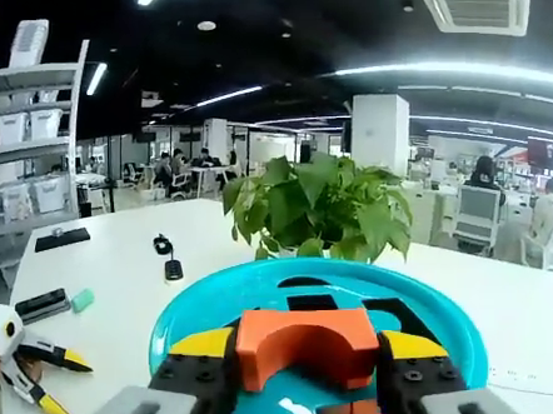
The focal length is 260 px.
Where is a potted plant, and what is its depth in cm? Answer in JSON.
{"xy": [344, 209], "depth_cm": 44.4}
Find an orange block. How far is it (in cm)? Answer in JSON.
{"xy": [330, 342], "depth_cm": 10.4}
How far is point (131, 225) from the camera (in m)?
1.019
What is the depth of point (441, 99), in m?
4.741
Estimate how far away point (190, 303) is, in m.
0.159
